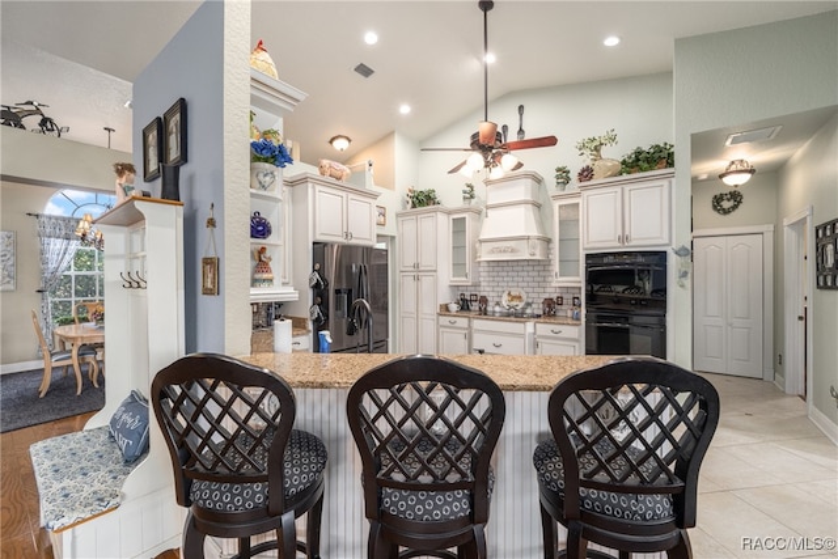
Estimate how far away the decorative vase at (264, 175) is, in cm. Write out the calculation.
Edges: (264, 162), (264, 191)
True size ≈ 16.2 cm
Size in pixels = 191 - 162 = 29 px
Focal length ≈ 380 px
Distance from the camera = focal length * true size / size in pixels = 380 * 16.2 / 29 = 212.3 cm
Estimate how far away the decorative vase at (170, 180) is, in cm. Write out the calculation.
Edges: (171, 165), (169, 200)
True size ≈ 18.6 cm
Size in pixels = sqrt((171 - 169)^2 + (200 - 165)^2) = 35 px
Distance from the camera = focal length * true size / size in pixels = 380 * 18.6 / 35 = 201.9 cm
